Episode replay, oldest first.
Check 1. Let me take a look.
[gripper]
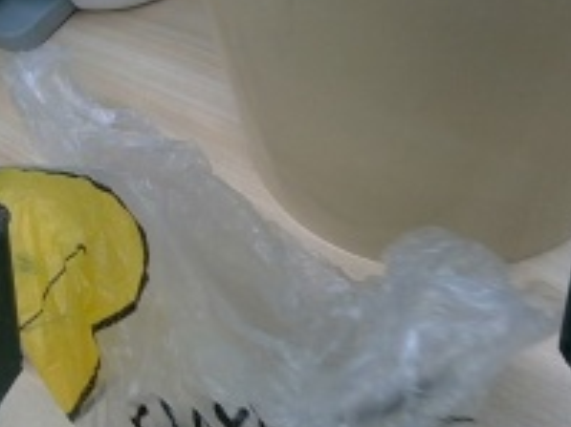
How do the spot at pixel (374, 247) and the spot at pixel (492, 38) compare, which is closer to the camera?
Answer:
The spot at pixel (492, 38), by the look of it.
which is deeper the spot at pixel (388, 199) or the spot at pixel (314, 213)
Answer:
Looks like the spot at pixel (314, 213).
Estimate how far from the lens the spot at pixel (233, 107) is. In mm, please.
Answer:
Maybe 246 millimetres.
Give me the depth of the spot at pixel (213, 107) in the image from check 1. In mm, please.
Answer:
248 millimetres from the camera.
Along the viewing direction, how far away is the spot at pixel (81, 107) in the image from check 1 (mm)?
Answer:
Roughly 250 millimetres from the viewpoint.
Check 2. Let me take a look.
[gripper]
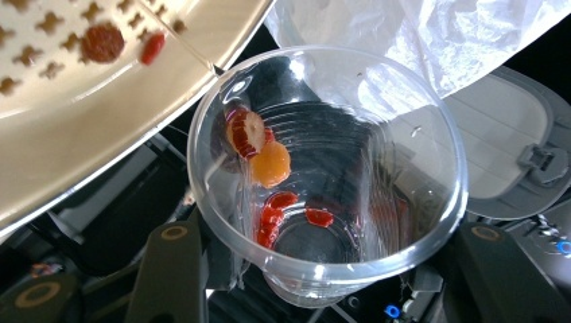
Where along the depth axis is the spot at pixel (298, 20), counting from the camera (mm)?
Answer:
That's 213 millimetres.
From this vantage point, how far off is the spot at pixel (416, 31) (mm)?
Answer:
172 millimetres from the camera.
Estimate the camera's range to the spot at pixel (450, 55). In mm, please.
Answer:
That's 180 millimetres.
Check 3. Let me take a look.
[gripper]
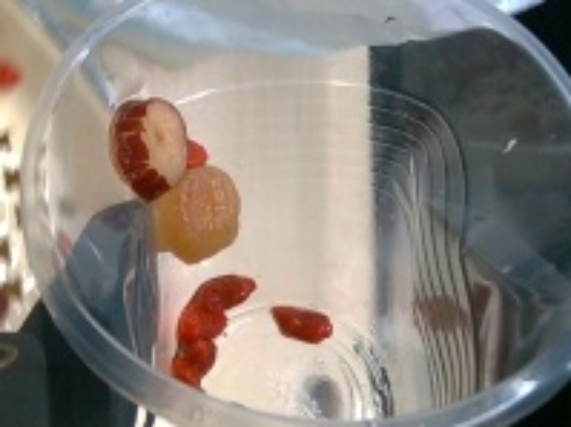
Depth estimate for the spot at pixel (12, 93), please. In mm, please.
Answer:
Depth: 169 millimetres.
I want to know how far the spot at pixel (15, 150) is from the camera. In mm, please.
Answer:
172 millimetres.
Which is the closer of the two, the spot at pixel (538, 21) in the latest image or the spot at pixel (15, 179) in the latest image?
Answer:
The spot at pixel (15, 179) in the latest image sits closer.
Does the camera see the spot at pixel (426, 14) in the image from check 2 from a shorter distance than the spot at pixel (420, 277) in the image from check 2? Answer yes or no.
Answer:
no
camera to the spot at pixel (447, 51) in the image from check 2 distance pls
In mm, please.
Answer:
That's 178 millimetres.
